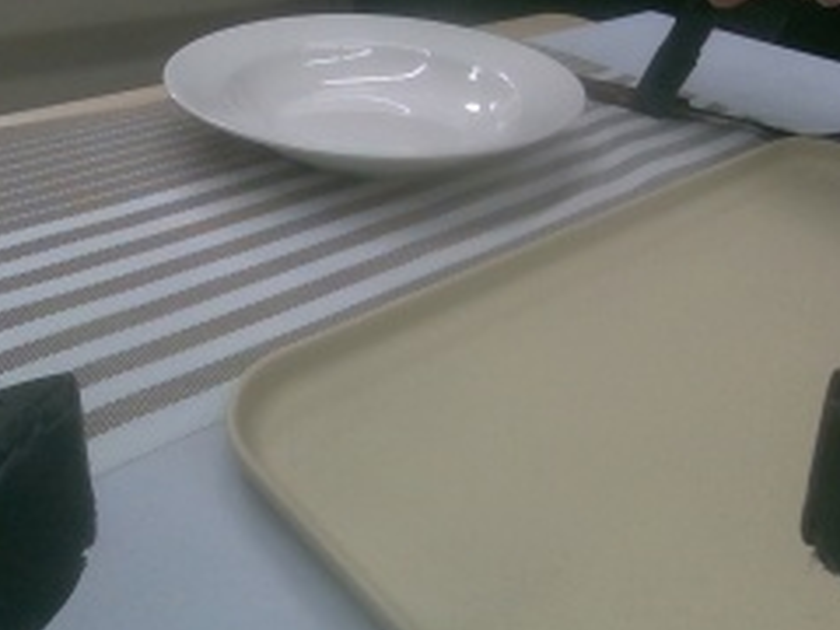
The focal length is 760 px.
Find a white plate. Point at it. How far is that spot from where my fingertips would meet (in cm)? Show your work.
Where the fingertips would meet: at (432, 404), depth ≈ 11.4 cm
White plate: at (379, 96), depth ≈ 44.1 cm
Forward = object depth - fingertip depth = 44.1 - 11.4 = 32.7 cm
Right of the fingertips ≈ -0.3 cm
Down from the fingertips ≈ -15.7 cm
Straight-line distance = sqrt(forward^2 + right^2 + down^2) = sqrt(32.7^2 + (-0.3)^2 + (-15.7)^2) = 36.3 cm
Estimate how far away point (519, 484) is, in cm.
21.6
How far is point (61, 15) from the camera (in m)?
1.405
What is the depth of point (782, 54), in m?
0.580
